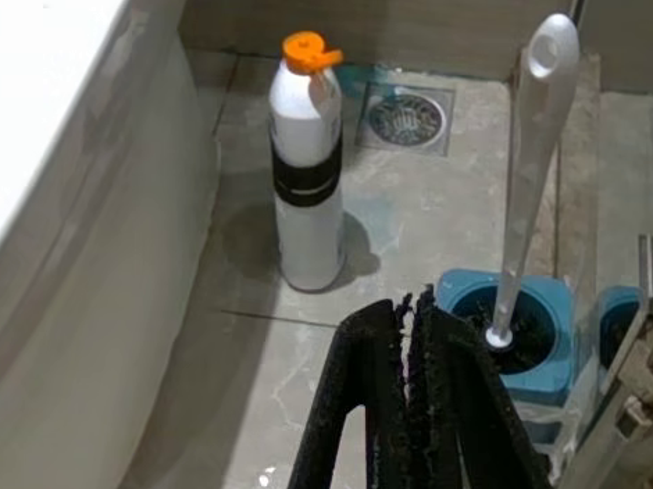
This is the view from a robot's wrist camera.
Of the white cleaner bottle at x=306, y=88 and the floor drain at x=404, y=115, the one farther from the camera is the floor drain.
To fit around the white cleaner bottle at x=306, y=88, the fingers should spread 56 mm.
